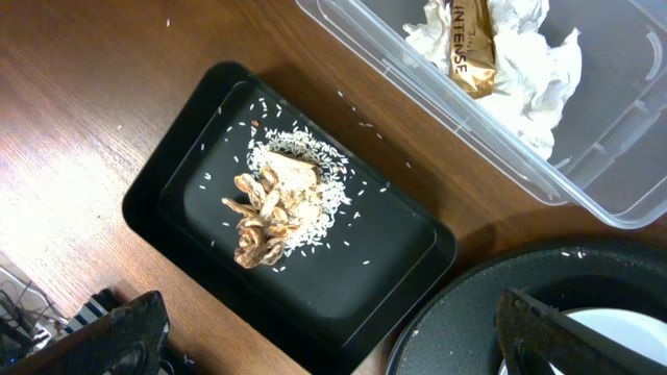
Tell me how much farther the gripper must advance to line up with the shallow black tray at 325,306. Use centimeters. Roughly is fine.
19 centimeters more.
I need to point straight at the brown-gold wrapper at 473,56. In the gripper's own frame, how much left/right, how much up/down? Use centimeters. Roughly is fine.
To line the gripper up with the brown-gold wrapper at 473,56 in its own frame, it should move 11 centimeters right and 5 centimeters up.
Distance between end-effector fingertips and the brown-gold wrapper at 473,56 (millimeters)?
It's 256 millimeters.
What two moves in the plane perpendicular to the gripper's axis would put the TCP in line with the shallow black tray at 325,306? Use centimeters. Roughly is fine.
The gripper should go 1 centimeter left and 19 centimeters down.
